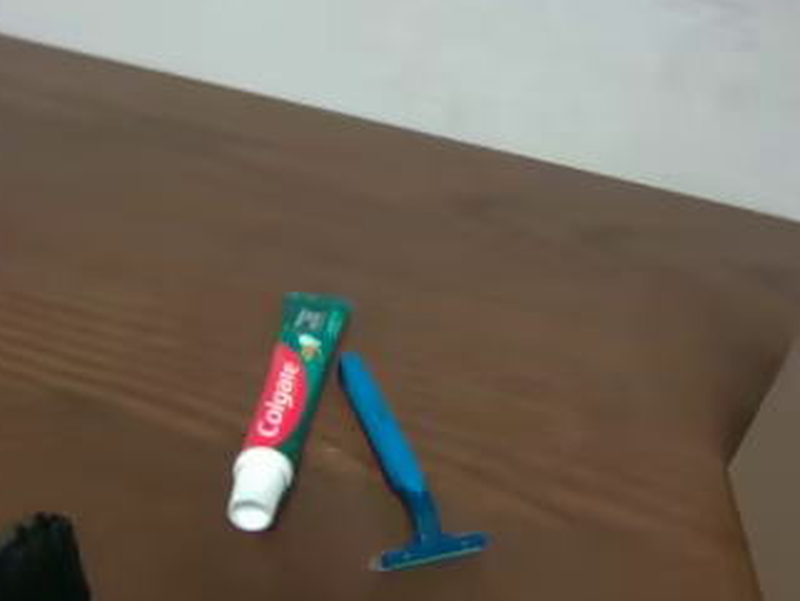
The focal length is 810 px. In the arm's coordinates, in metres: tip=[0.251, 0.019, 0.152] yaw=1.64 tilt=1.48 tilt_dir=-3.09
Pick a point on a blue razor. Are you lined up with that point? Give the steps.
Blue razor: at (437, 544)
Spot straight below the gripper: below the image
Gap right in the image ≈ 0.029 m
Gap up in the image ≈ 0.133 m
Image right, in the arm's axes = (cos(yaw), sin(yaw)) = (cos(1.64), sin(1.64)) = (-0.069, 0.998)
Image up, in the arm's axes = (-sin(yaw), cos(yaw)) = (-0.998, -0.069)
Move = gap right × image right + gap up × image up = 0.029 × (-0.069, 0.998) + 0.133 × (-0.998, -0.069) = (-0.135, 0.020) m
Goal = tip + move = (0.251, 0.019) + (-0.135, 0.020) = (0.116, 0.039) m
Length of the move = √((-0.135)² + 0.020²) = 0.136 m
Lined up (within 0.02 m)? 0.136 ≥ 0.02, so no
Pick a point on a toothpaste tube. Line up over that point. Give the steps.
Toothpaste tube: at (317, 312)
Spot straight below the gripper: below the image
Gap right in the image ≈ -0.032 m
Gap up in the image ≈ 0.255 m
Image right, in the arm's axes = (cos(yaw), sin(yaw)) = (cos(1.64), sin(1.64)) = (-0.069, 0.998)
Image up, in the arm's axes = (-sin(yaw), cos(yaw)) = (-0.998, -0.069)
Move = gap right × image right + gap up × image up = -0.032 × (-0.069, 0.998) + 0.255 × (-0.998, -0.069) = (-0.252, -0.050) m
Goal = tip + move = (0.251, 0.019) + (-0.252, -0.050) = (-0.001, -0.031) m
Length of the move = √((-0.252)² + (-0.050)²) = 0.257 m
Already lined up (within 0.02 m)? 0.257 ≥ 0.02, so no
